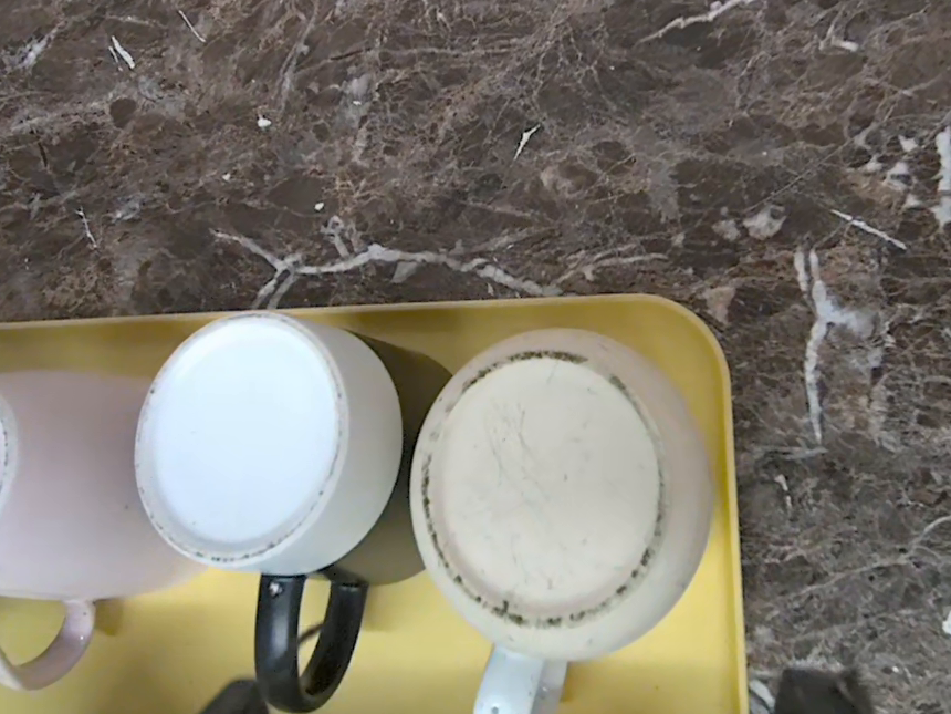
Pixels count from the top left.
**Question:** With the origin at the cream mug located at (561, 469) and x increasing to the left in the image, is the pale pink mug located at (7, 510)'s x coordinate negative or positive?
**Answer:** Positive.

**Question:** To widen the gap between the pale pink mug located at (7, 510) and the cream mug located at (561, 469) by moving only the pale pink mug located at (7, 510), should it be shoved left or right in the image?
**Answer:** Left.

